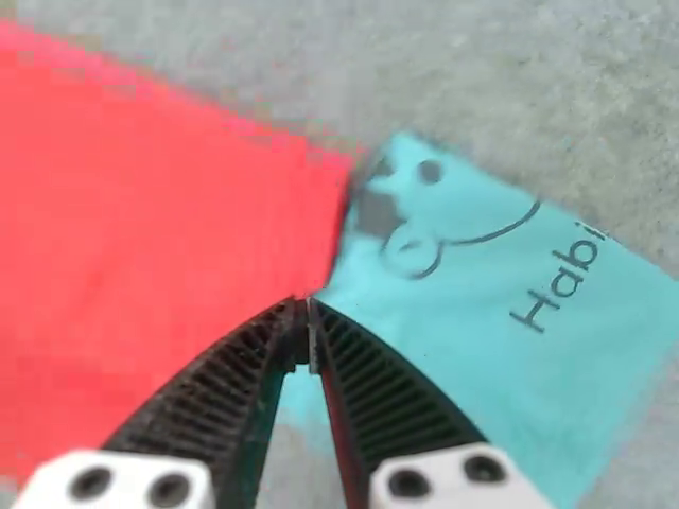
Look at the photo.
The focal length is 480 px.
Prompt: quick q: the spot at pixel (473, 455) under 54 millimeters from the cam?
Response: no

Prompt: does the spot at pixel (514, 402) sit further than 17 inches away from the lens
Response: no

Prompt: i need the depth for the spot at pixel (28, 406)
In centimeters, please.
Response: 21 centimeters

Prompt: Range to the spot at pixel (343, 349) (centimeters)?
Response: 12 centimeters

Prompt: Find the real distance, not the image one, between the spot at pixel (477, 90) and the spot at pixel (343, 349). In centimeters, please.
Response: 15 centimeters

